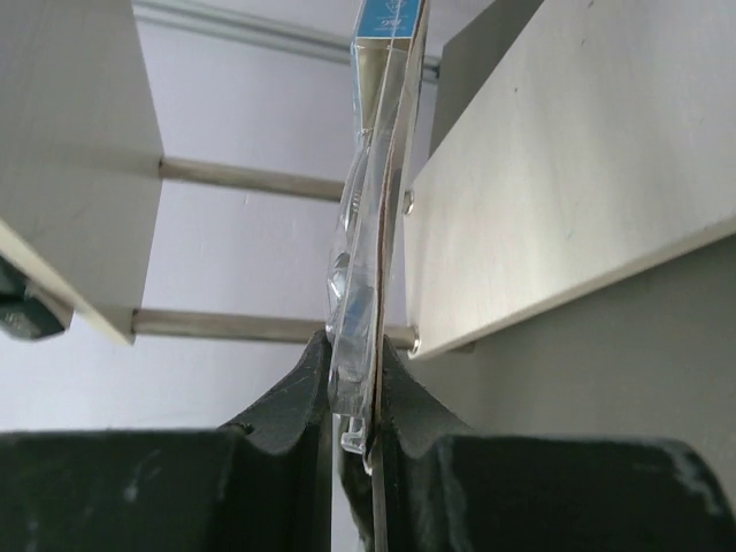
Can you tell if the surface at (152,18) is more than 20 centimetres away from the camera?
yep

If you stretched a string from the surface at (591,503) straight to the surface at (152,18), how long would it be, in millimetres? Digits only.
730

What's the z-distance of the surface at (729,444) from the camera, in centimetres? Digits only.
22.2

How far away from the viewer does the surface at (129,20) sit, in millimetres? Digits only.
320

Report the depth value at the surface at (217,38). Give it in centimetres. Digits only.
62.5

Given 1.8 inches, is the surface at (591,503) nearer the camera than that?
yep

